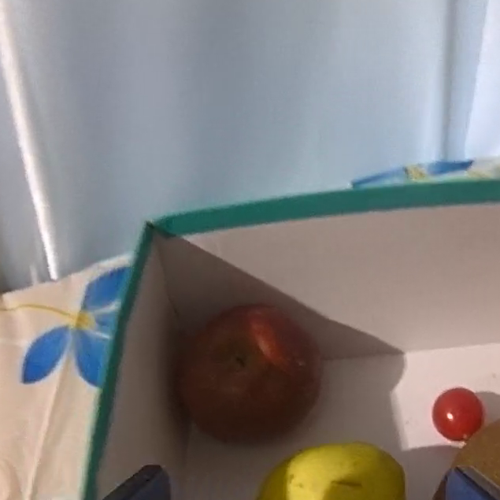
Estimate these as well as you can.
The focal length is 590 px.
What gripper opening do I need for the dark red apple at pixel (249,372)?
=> 6.6 centimeters
